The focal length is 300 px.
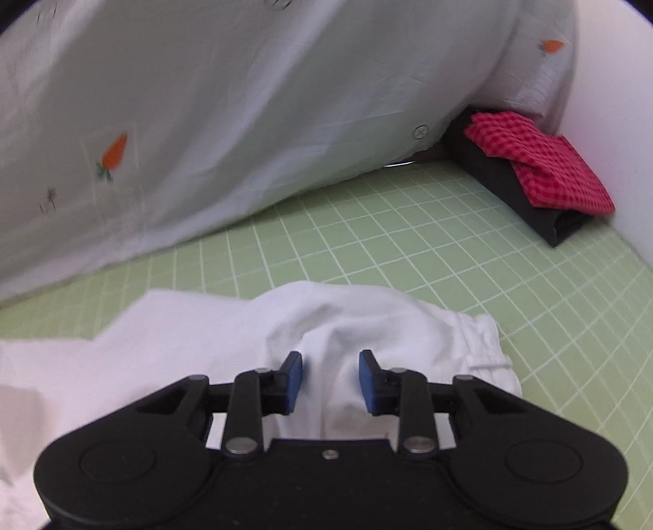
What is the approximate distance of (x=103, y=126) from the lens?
0.241 m

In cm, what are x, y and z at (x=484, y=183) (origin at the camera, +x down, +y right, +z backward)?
(-15.5, 23.9, -41.5)

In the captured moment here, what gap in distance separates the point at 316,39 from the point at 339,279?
269 mm

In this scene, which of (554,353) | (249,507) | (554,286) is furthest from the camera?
(554,286)

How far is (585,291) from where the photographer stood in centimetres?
29.4

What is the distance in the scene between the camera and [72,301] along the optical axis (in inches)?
12.41

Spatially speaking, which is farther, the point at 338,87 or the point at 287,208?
the point at 287,208

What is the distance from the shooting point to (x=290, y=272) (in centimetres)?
32.2

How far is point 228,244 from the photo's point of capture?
14.35 inches

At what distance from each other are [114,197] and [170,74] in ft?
0.573

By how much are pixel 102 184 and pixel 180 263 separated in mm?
154

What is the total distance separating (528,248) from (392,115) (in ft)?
0.837

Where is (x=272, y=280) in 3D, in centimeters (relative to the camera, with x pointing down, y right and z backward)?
(-0.2, -6.2, -31.5)

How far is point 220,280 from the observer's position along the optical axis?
320 millimetres

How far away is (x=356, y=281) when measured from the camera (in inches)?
12.47

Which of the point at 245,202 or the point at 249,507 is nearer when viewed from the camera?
the point at 249,507

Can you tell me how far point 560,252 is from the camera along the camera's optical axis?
345 millimetres

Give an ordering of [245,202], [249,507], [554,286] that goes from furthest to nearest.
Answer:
[245,202], [554,286], [249,507]

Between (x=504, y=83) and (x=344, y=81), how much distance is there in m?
0.278

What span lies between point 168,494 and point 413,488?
0.043 m

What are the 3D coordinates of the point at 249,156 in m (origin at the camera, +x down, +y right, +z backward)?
(-0.156, -0.101, -0.345)

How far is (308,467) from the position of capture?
0.050 metres
